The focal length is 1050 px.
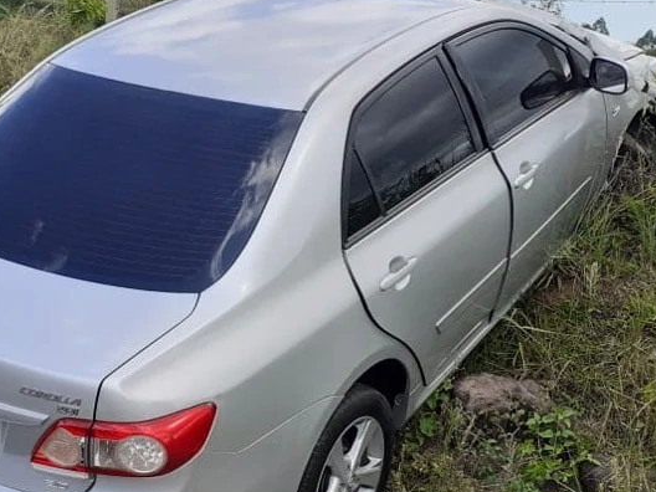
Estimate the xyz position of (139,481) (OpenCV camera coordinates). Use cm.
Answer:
(-50, 62, 273)

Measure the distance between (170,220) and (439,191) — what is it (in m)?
1.17

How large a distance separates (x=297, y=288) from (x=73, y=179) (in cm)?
83

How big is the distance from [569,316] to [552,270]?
0.26m

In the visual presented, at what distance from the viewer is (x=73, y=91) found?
3.75 metres

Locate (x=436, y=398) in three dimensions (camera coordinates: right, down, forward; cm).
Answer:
(45, 64, 439)

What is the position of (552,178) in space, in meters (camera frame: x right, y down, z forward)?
(0.99, -0.30, 4.76)

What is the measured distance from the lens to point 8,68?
788cm

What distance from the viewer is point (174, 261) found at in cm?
309

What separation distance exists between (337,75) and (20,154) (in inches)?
43.6

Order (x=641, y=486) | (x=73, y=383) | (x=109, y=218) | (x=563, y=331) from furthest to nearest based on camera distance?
(x=563, y=331) > (x=641, y=486) > (x=109, y=218) > (x=73, y=383)

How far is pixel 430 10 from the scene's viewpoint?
4.35 meters

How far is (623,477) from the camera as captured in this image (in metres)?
3.93

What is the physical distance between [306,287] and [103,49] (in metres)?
1.38

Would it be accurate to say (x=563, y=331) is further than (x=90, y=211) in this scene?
Yes

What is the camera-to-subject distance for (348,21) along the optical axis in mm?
4044

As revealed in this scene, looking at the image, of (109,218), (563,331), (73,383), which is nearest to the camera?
(73,383)

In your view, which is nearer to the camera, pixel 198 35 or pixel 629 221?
pixel 198 35

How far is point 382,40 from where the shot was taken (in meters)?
3.92

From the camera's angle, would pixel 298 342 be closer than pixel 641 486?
Yes

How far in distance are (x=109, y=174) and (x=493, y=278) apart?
5.72 feet

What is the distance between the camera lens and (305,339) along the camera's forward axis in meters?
3.13

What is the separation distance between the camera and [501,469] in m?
4.16
